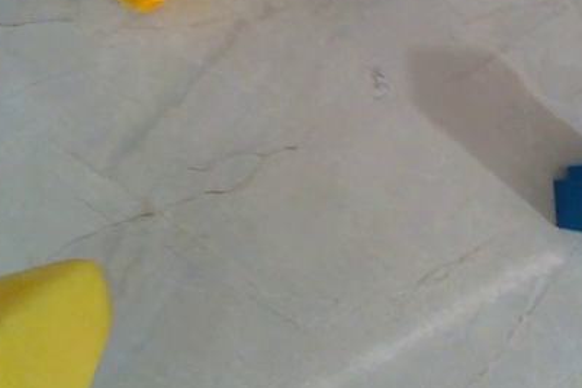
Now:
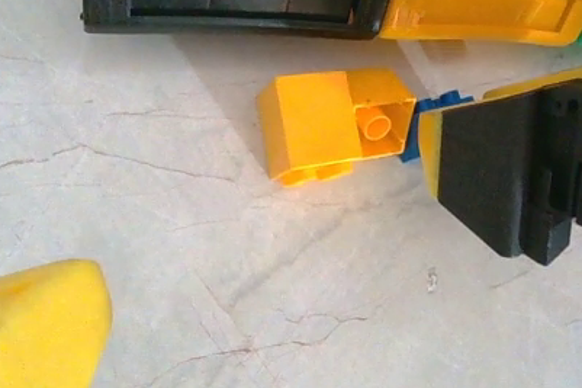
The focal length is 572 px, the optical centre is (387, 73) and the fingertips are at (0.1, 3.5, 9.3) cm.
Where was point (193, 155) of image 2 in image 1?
[7, 0]
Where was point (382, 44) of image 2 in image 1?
out of view
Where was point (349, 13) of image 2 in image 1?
out of view
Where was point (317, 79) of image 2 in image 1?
out of view
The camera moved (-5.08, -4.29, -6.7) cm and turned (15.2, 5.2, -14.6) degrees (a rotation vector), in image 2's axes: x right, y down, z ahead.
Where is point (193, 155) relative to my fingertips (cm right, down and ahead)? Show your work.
Match in image 1: (7, 0)
Lens distortion: small
With the camera's turn undone = (7, 0) rotated by (-15.2, -5.2, 14.6) degrees = (-50, 46)
Disparity in x = -50 - 193 = -243 px
Pixels from centre = -50 - 387 = -437 px
Depth = (focal length · move right - pixels from centre · move ahead) / disparity = (572 · (-5.08) - (-437) · (-6.7)) / (-243) = (-2905.76 - 2927.9) / (-243) = -5833.66 / (-243) = 24.0 cm
Right of the camera = (x - centre x) · depth / focal length = (193 - 387) · 24.0 / 572 = -8.1 cm
Down from the camera = (y - centre y) · depth / focal length = (155 - 73) · 24.0 / 572 = 3.4 cm
From the fingertips = (right, down, depth) - fingertips = (-8.1, 3.4, 24.0) - (0.1, 3.5, 9.3) = (-8.2, -0.1, 14.7) cm
Is that point where the fingertips would close? no
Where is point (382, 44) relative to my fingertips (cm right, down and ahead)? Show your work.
Match in image 1: out of view, so can't triangulate
Depth by eye ≈ 29.4 cm
Right of the camera = (x - centre x) · depth / focal length = (382 - 387) · 29.4 / 572 = -0.3 cm
Down from the camera = (y - centre y) · depth / focal length = (44 - 73) · 29.4 / 572 = -1.5 cm
From the fingertips = (right, down, depth) - fingertips = (-0.3, -1.5, 29.4) - (0.1, 3.5, 9.3) = (-0.4, -5.0, 20.1) cm
Is that point where the fingertips would close? no
